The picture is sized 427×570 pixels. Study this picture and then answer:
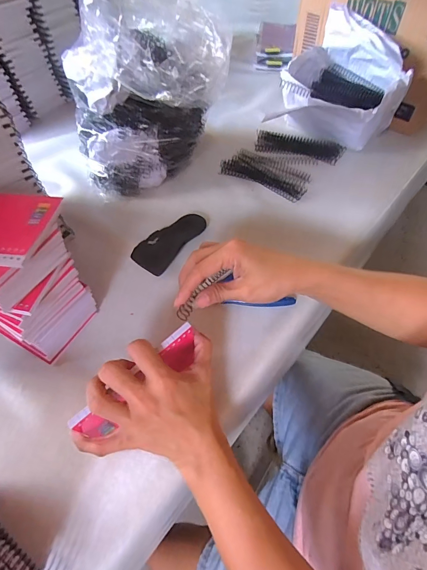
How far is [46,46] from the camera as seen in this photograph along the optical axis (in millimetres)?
659

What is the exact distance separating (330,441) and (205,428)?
0.224 metres

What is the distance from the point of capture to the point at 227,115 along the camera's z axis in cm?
70.1

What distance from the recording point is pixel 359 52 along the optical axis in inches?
22.47

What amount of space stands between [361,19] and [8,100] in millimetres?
655

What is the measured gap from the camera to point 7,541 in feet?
0.907

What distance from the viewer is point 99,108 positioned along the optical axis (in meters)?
0.453

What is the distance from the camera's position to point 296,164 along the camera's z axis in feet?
1.874

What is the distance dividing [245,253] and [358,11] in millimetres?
552

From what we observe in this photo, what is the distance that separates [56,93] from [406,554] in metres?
0.914

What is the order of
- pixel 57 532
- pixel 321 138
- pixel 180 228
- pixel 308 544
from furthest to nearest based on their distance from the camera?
pixel 321 138 > pixel 180 228 > pixel 308 544 > pixel 57 532

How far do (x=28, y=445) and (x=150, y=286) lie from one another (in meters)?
0.221

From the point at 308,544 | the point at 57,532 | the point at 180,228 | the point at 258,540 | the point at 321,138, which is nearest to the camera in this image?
the point at 258,540

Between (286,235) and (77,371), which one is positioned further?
(286,235)

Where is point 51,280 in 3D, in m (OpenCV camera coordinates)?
(-0.164, -0.005, 0.329)

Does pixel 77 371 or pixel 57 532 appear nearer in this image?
pixel 57 532

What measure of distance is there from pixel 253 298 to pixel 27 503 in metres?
0.283

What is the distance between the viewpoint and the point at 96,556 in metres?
0.273

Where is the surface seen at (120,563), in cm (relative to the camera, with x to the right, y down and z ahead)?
(-8.0, 23.9, 27.9)

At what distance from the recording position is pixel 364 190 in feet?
1.794

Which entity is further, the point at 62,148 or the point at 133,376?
the point at 62,148

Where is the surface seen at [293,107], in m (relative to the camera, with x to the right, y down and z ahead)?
(0.147, -0.327, 0.596)

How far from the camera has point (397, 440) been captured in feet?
0.925
